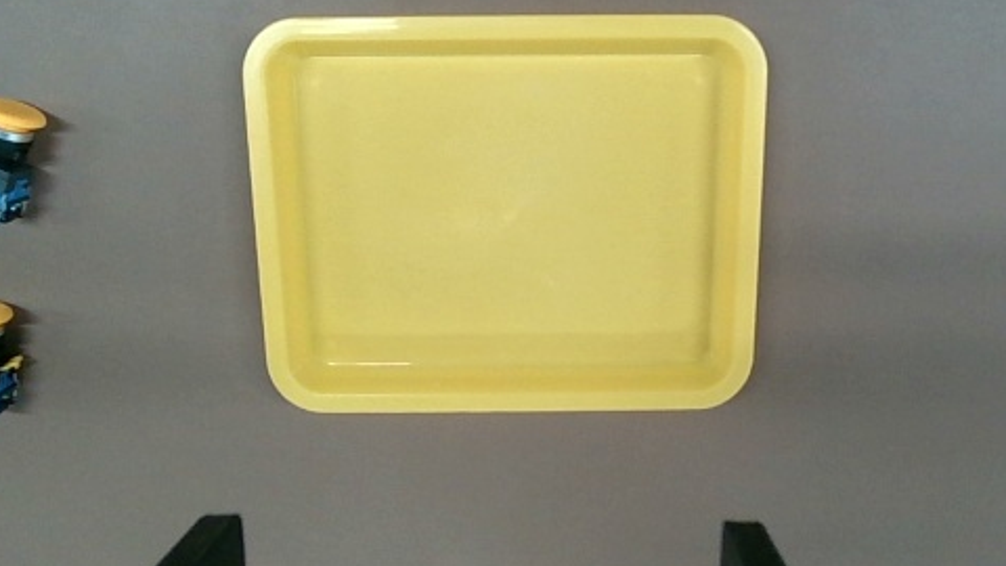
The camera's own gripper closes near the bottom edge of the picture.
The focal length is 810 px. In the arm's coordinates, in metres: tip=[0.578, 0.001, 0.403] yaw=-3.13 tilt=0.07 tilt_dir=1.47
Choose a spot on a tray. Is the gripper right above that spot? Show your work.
Tray: at (506, 208)
Going straight down, the gripper lands at: (529, 223)
Error right in the image ≈ -0.016 m
Error up in the image ≈ 0.010 m
Image right, in the arm's axes = (cos(yaw), sin(yaw)) = (cos(-3.13), sin(-3.13)) = (-1.000, -0.012)
Image up, in the arm's axes = (-sin(yaw), cos(yaw)) = (0.012, -1.000)
Move = error right · image right + error up · image up = -0.016 · (-1.000, -0.012) + 0.010 · (0.012, -1.000) = (0.016, -0.010) m
Goal = tip + move = (0.578, 0.001) + (0.016, -0.010) = (0.594, -0.009) m
Distance to move = √(0.016² + (-0.010)²) = 0.019 m
Lined up (within 0.02 m)? 0.019 < 0.02, so yes
